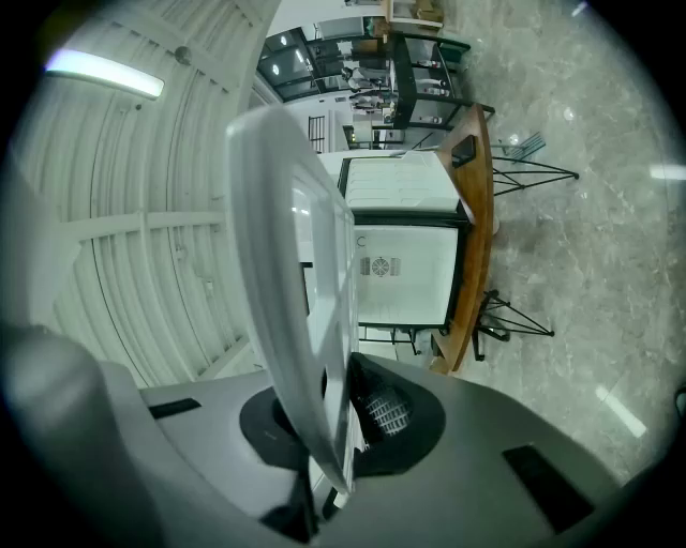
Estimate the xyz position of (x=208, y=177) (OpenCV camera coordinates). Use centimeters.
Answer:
(-159.7, -112.5, 139.1)

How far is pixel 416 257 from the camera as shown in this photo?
0.719 metres

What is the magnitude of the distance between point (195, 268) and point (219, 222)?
1.882 feet

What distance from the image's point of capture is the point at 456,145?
44.8cm

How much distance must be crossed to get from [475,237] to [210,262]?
7.474ft

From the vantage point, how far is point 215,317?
5.286 feet

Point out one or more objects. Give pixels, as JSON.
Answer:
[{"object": "shelf", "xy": [295, 289]}]

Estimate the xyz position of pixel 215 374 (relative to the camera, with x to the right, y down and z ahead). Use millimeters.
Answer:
(-1441, 1130, 1346)

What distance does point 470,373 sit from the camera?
121.4cm

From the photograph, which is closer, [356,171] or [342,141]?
[356,171]

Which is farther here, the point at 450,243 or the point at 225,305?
the point at 225,305

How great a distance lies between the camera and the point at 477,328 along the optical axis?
1106 millimetres

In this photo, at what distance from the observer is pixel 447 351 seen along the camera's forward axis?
57.8 centimetres

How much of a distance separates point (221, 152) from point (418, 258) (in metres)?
2.294

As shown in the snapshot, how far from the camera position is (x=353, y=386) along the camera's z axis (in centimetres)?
9.3

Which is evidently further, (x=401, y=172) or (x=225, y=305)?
(x=225, y=305)

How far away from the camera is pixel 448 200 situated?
424 mm

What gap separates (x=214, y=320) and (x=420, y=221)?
2.242 metres
